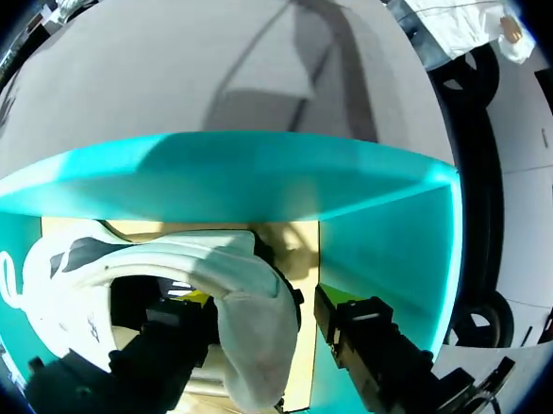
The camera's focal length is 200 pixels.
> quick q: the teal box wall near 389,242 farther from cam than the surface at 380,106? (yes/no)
No.
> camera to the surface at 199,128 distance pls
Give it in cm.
~17.3 cm.
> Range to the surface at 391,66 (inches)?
~9.0 in.
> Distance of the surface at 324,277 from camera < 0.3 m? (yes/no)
Yes.
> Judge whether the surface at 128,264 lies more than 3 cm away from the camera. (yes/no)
Yes.
